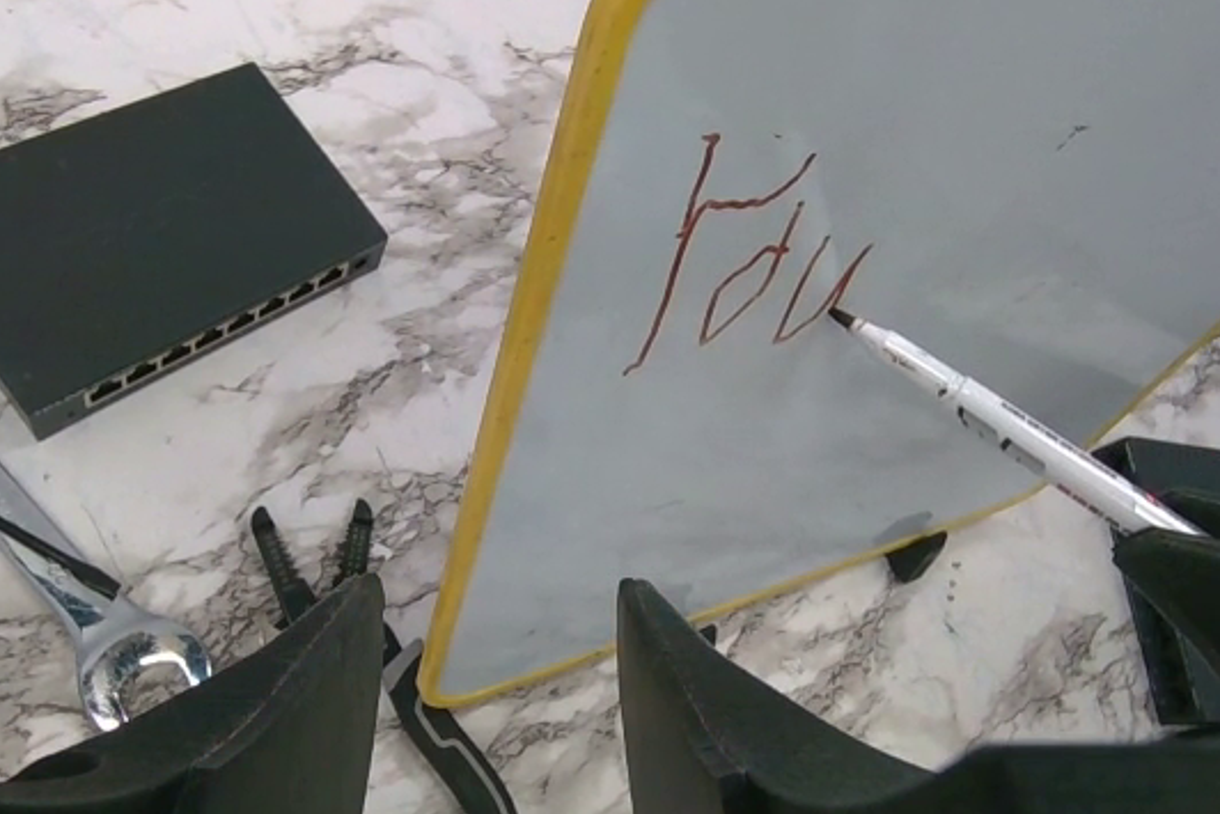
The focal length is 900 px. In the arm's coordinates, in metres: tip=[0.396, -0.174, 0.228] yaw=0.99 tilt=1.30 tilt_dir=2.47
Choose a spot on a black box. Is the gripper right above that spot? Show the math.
Black box: at (106, 246)
Spot straight below the gripper: (333, 751)
Error right in the picture ~ -0.106 m
Error up in the picture ~ 0.176 m
Picture right, in the arm's axes = (cos(yaw), sin(yaw)) = (cos(0.99), sin(0.99)) = (0.549, 0.836)
Picture up, in the arm's axes = (-sin(yaw), cos(yaw)) = (-0.836, 0.549)
Move = error right * picture right + error up * picture up = -0.106 * (0.549, 0.836) + 0.176 * (-0.836, 0.549) = (-0.205, 0.008) m
New position = tip + move = (0.396, -0.174) + (-0.205, 0.008) = (0.191, -0.166) m
Distance to move = sqrt((-0.205)**2 + 0.008**2) = 0.205 m
Lined up (within 0.02 m)? 0.205 >= 0.02, so no
